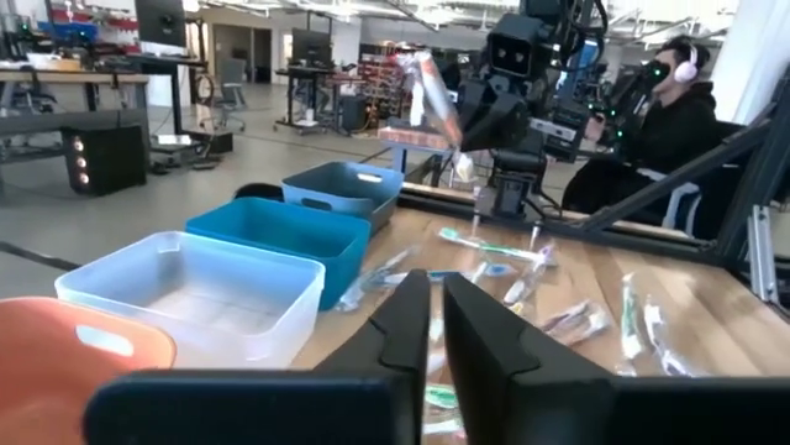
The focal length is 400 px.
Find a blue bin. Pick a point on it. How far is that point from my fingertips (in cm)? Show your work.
Where the fingertips would meet: pixel (434, 296), depth ≈ 11.0 cm
Blue bin: pixel (352, 186), depth ≈ 76.0 cm
Ahead = object depth − fingertip depth = 76.0 − 11.0 = 65.0 cm
Right of the fingertips ≈ -9.6 cm
Down from the fingertips ≈ -9.5 cm
Total distance = √(ahead² + right² + down²) = √(65.0² + (-9.6)² + (-9.5)²) = 66.4 cm
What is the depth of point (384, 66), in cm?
479.2
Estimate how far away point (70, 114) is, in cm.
300.7
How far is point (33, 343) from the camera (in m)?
0.27
